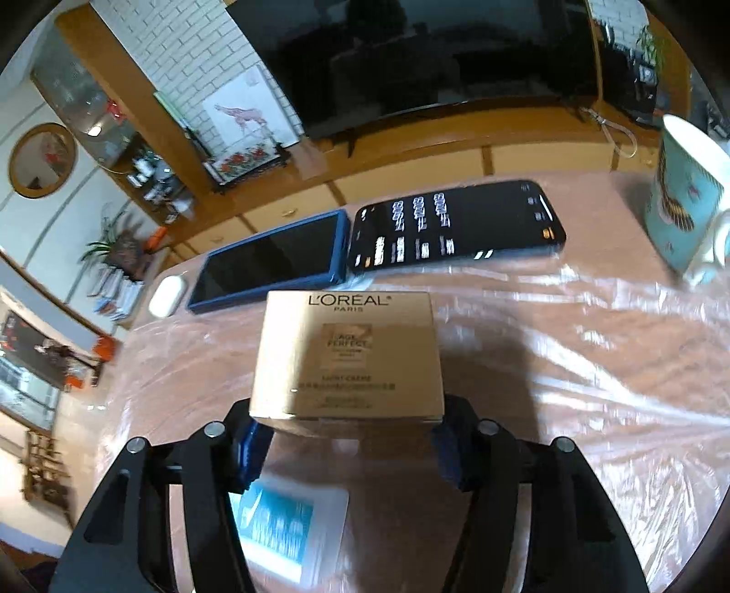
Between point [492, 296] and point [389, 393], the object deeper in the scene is point [492, 296].
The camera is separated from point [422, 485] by 10 cm.
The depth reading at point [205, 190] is 135 cm.
